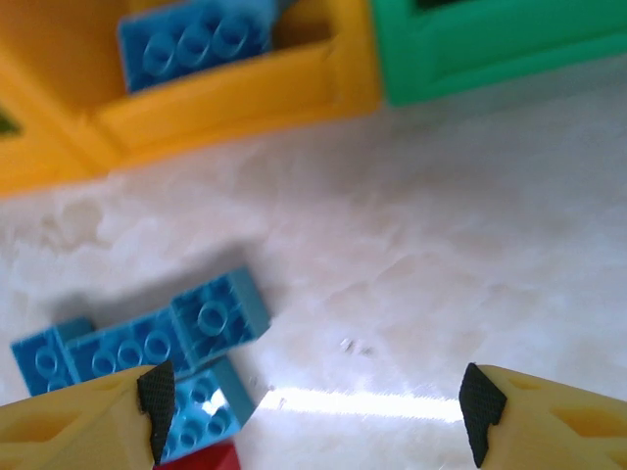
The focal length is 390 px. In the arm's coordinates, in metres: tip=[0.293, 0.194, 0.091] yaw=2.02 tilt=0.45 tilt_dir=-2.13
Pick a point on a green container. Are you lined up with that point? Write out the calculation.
Green container: at (441, 46)
Where the gripper would land: (360, 302)
Gap right in the image ≈ 0.030 m
Gap up in the image ≈ 0.093 m
Image right, in the arm's axes = (cos(yaw), sin(yaw)) = (cos(2.02), sin(2.02)) = (-0.434, 0.901)
Image up, in the arm's axes = (-sin(yaw), cos(yaw)) = (-0.901, -0.434)
Move = gap right × image right + gap up × image up = 0.030 × (-0.434, 0.901) + 0.093 × (-0.901, -0.434) = (-0.097, -0.013) m
Target = tip + move = (0.293, 0.194) + (-0.097, -0.013) = (0.196, 0.181) m
Distance to move = √((-0.097)² + (-0.013)²) = 0.098 m
Lined up (within 0.02 m)? 0.098 ≥ 0.02, so no
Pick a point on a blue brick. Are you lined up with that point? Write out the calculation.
Blue brick: at (214, 403)
Where the gripper would land: (360, 302)
Gap right in the image ≈ -0.063 m
Gap up in the image ≈ -0.046 m
Image right, in the arm's axes = (cos(yaw), sin(yaw)) = (cos(2.02), sin(2.02)) = (-0.434, 0.901)
Image up, in the arm's axes = (-sin(yaw), cos(yaw)) = (-0.901, -0.434)
Move = gap right × image right + gap up × image up = -0.063 × (-0.434, 0.901) + (-0.046) × (-0.901, -0.434) = (0.069, -0.037) m
Target = tip + move = (0.293, 0.194) + (0.069, -0.037) = (0.362, 0.157) m
Distance to move = √(0.069² + (-0.037)²) = 0.078 m
Lined up (within 0.02 m)? 0.078 ≥ 0.02, so no
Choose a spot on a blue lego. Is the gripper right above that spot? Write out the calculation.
Blue lego: at (42, 357)
Where the gripper would land: (360, 302)
Gap right in the image ≈ -0.155 m
Gap up in the image ≈ -0.032 m
Image right, in the arm's axes = (cos(yaw), sin(yaw)) = (cos(2.02), sin(2.02)) = (-0.434, 0.901)
Image up, in the arm's axes = (-sin(yaw), cos(yaw)) = (-0.901, -0.434)
Move = gap right × image right + gap up × image up = -0.155 × (-0.434, 0.901) + (-0.032) × (-0.901, -0.434) = (0.096, -0.126) m
Target = tip + move = (0.293, 0.194) + (0.096, -0.126) = (0.389, 0.068) m
Distance to move = √(0.096² + (-0.126)²) = 0.158 m
Lined up (within 0.02 m)? 0.158 ≥ 0.02, so no
